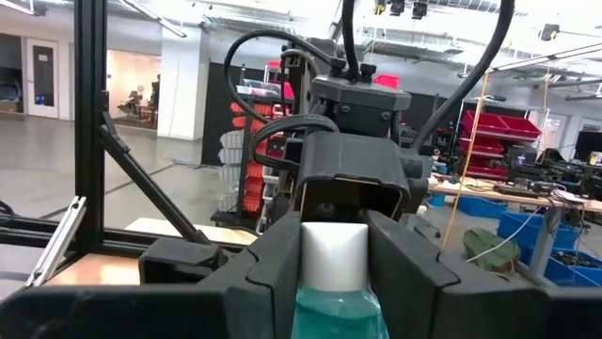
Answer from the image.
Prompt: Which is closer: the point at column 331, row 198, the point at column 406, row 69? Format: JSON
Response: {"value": "point at column 331, row 198"}

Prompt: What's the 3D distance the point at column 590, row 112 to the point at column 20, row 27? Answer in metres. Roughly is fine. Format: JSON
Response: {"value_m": 8.7}

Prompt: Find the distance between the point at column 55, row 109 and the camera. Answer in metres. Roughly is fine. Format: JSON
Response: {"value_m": 4.6}

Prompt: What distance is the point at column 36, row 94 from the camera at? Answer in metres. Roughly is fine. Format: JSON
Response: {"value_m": 4.6}

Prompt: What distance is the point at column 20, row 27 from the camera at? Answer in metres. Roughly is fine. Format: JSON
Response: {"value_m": 4.4}

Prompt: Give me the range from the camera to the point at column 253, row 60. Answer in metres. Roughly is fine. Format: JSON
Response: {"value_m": 4.5}

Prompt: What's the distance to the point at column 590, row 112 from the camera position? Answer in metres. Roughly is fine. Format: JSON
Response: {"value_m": 4.6}

